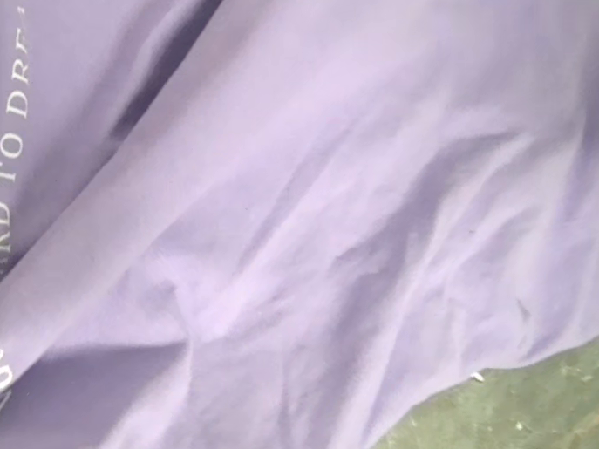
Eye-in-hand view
Prompt: I need to know: is the spot at pixel 295,440 nearer the camera than the spot at pixel 354,215 is? (yes/no)
Response: yes

Prompt: I need to know: is the spot at pixel 115,139 nearer the camera than the spot at pixel 363,427 is? (yes/no)
Response: yes

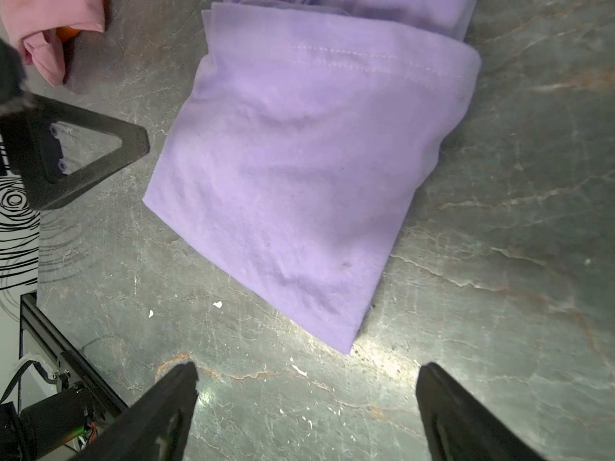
Prompt: I need to know: is the spot at pixel 610,61 nearer the camera than the spot at pixel 151,38 is? (yes/no)
Response: yes

Prompt: I need to know: is the spot at pixel 40,26 nearer the camera than the spot at pixel 423,147 is? (yes/no)
Response: no

